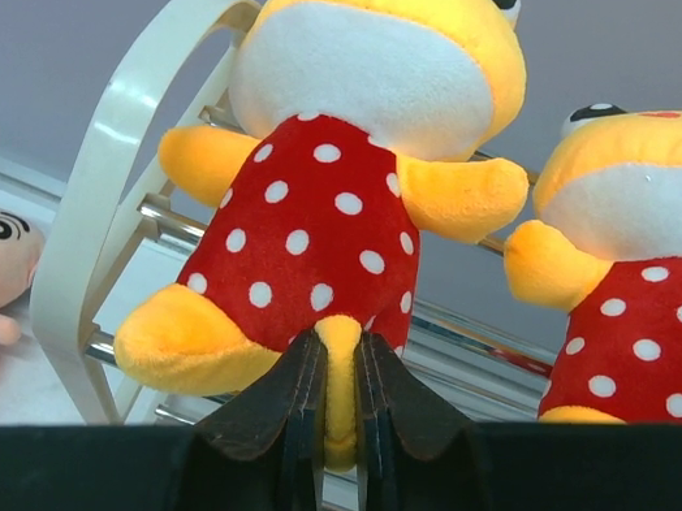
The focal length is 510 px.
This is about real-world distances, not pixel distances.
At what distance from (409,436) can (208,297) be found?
0.310ft

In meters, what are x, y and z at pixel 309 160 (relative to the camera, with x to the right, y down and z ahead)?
(-0.010, -0.029, 0.157)

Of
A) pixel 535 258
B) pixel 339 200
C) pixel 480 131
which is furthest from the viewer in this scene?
pixel 535 258

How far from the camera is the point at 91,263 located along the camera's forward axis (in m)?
0.154

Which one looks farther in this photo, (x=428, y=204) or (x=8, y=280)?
(x=8, y=280)

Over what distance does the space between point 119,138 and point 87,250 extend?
0.035 m

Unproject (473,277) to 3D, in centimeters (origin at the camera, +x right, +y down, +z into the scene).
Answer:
(13.2, 2.2, 51.3)

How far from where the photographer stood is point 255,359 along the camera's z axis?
145 millimetres

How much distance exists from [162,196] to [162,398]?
0.329 metres

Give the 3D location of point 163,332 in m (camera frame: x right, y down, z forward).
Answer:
(-0.049, 0.021, 0.141)

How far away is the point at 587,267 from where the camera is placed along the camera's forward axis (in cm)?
20.2

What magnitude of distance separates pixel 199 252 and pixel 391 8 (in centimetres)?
9.6

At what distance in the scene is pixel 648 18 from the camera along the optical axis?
11.08 inches

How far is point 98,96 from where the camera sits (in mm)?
468

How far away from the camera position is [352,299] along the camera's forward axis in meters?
0.139

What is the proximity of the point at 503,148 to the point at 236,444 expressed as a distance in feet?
1.164

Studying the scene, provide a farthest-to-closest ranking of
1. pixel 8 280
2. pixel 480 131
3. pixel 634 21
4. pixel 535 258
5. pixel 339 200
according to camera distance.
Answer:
pixel 8 280
pixel 634 21
pixel 535 258
pixel 480 131
pixel 339 200

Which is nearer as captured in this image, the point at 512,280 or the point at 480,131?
the point at 480,131

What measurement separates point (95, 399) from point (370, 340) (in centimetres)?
14.6

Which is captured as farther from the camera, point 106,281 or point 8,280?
point 8,280

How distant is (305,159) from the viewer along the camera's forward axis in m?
0.158

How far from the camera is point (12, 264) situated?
46.0 cm

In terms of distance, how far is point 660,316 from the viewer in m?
0.180
